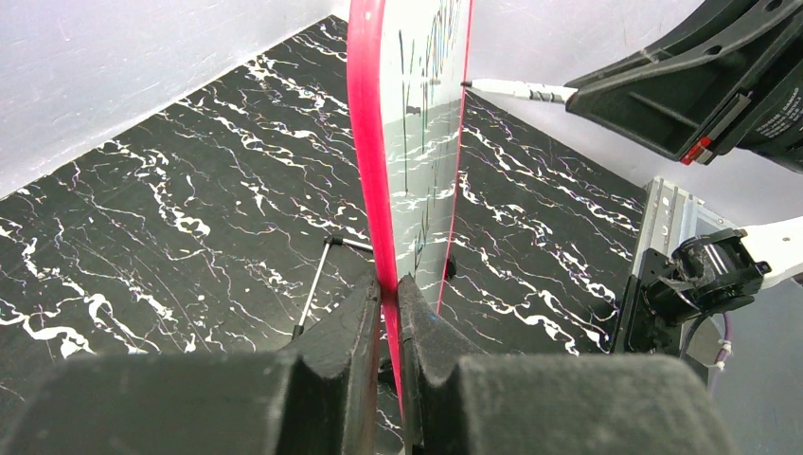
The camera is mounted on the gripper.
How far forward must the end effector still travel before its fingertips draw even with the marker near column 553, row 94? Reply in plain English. 0.149 m from the fingertips.
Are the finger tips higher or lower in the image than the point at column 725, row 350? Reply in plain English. In the image, the finger tips appear higher than the point at column 725, row 350.
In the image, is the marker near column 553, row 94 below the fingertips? No.
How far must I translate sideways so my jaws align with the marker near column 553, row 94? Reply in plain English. It comes to 0.103 m to the right.
